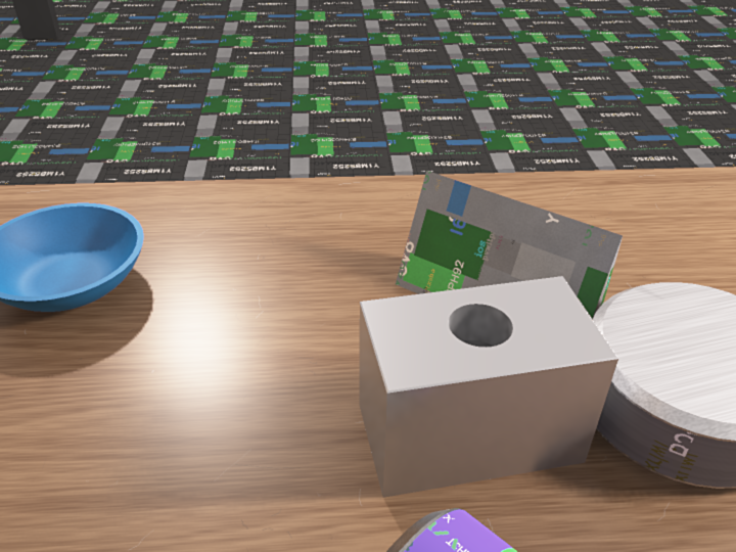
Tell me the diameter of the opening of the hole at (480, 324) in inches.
0.9

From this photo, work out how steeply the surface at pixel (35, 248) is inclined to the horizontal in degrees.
45

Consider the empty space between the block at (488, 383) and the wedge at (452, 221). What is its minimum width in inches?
0.7

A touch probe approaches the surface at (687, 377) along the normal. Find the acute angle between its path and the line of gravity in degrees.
0

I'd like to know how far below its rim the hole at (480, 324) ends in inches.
0.7

